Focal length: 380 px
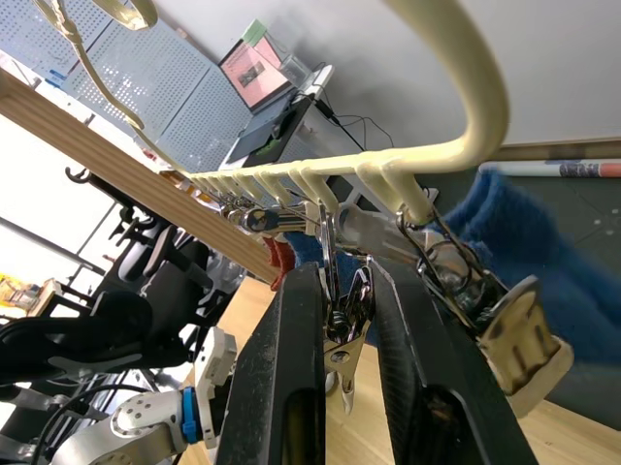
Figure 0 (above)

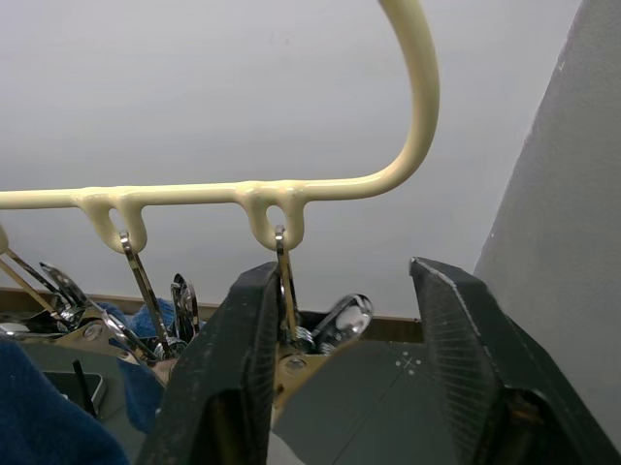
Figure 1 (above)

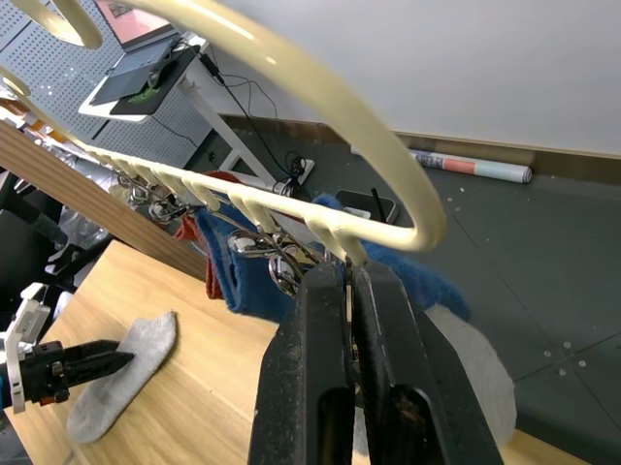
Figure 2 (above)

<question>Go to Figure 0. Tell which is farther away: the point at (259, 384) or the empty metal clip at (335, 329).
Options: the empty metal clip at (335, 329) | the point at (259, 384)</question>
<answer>the empty metal clip at (335, 329)</answer>
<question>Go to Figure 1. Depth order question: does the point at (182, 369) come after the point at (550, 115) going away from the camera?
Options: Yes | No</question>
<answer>No</answer>
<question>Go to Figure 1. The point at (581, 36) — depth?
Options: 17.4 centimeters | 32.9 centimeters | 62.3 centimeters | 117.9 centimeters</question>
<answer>62.3 centimeters</answer>
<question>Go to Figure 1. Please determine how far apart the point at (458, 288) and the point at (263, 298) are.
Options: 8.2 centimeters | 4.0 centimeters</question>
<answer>4.0 centimeters</answer>
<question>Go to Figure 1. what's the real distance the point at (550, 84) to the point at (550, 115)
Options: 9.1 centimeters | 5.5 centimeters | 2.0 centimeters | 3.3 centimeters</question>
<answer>5.5 centimeters</answer>
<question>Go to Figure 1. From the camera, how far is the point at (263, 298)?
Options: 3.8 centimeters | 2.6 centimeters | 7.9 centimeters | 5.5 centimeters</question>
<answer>7.9 centimeters</answer>
